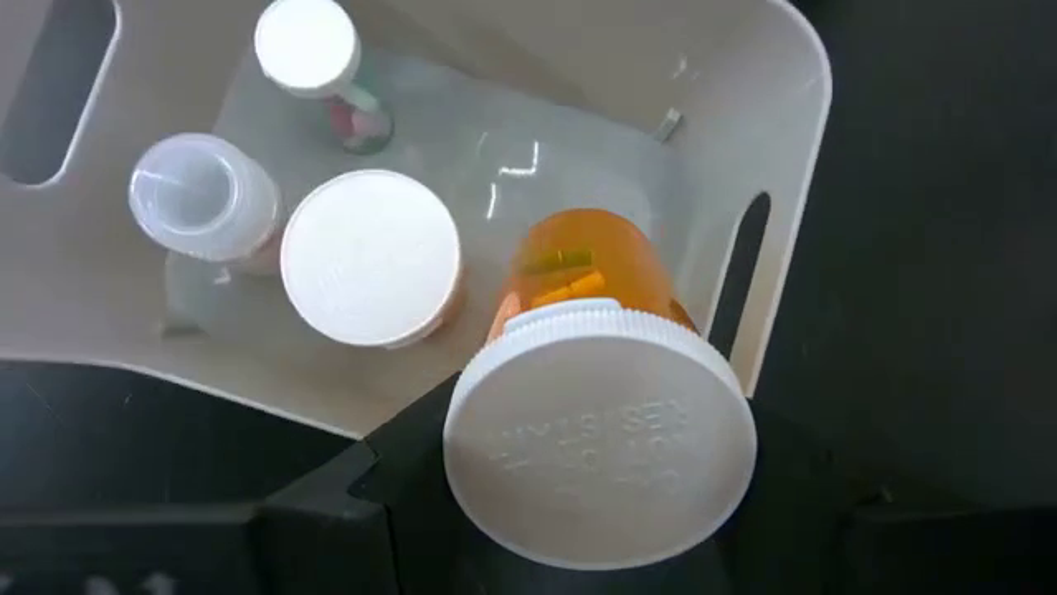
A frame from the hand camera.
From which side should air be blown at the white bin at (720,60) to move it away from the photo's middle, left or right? left
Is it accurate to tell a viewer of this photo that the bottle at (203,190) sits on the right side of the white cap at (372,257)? no
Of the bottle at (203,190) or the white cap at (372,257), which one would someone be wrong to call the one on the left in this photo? the white cap
